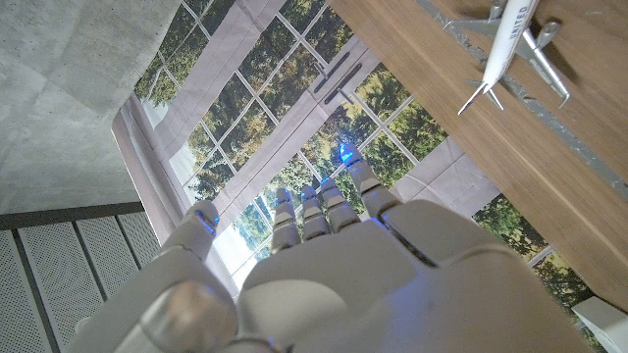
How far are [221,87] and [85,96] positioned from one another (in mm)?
583

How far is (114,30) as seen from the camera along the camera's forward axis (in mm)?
748

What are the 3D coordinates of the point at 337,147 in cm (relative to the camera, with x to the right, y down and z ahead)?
(7.1, -8.0, 56.2)

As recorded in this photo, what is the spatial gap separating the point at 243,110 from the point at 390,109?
421 mm

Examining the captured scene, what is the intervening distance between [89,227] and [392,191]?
156.7cm

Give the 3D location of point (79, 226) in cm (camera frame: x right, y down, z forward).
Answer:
(-122.0, 21.8, 117.0)

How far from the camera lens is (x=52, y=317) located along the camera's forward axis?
3.065 ft

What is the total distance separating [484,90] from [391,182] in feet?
0.957

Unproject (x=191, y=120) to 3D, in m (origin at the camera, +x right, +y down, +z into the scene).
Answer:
(-0.401, -0.193, 0.750)

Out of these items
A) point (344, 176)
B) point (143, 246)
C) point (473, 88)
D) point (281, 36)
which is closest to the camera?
point (473, 88)

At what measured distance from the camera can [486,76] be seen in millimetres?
222

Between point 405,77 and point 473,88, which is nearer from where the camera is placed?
point 473,88

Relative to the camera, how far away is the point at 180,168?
29.97 inches

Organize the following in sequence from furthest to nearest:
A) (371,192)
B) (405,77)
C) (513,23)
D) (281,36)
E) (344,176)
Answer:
(281,36)
(344,176)
(405,77)
(513,23)
(371,192)

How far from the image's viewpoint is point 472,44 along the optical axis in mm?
242

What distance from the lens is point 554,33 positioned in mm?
160

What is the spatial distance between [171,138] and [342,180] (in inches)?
25.12

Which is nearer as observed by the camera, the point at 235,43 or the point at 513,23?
the point at 513,23

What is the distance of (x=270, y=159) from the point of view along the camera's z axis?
0.630m

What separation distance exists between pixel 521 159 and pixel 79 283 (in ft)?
5.410

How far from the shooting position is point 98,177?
1.132m

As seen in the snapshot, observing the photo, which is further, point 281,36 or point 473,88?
point 281,36

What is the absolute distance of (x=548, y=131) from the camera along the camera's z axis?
0.235 metres
